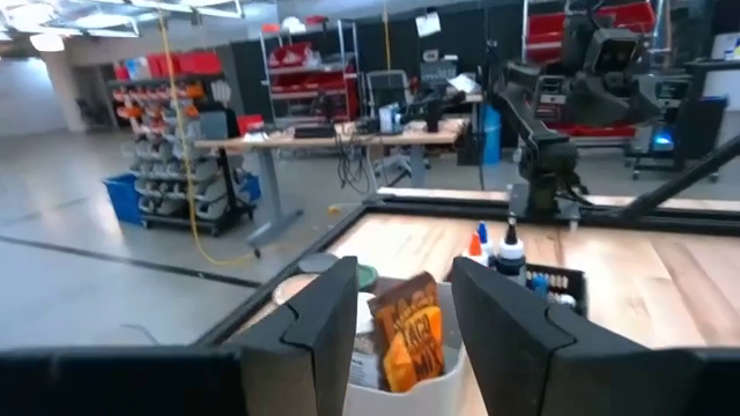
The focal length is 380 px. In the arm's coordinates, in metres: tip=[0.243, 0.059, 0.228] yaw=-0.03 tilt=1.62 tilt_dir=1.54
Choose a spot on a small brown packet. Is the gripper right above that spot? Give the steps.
Small brown packet: at (413, 335)
Where the gripper would land: below the picture
Error right in the picture ≈ 0.017 m
Error up in the picture ≈ 0.181 m
Picture right, in the arm's axes = (cos(yaw), sin(yaw)) = (cos(-0.03), sin(-0.03)) = (1.000, -0.030)
Picture up, in the arm's axes = (-sin(yaw), cos(yaw)) = (0.030, 1.000)
Move = error right × picture right + error up × picture up = 0.017 × (1.000, -0.030) + 0.181 × (0.030, 1.000) = (0.022, 0.180) m
Target = tip + move = (0.243, 0.059) + (0.022, 0.180) = (0.265, 0.239) m
Distance to move = √(0.022² + 0.180²) = 0.181 m
Lined up (within 0.02 m)? 0.181 ≥ 0.02, so no
